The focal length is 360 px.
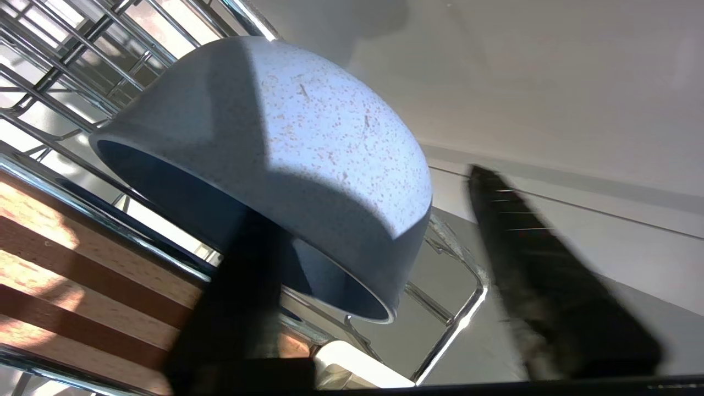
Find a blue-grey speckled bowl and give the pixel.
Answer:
(308, 138)

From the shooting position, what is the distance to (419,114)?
0.317 meters

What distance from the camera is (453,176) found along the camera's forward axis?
1.273 feet
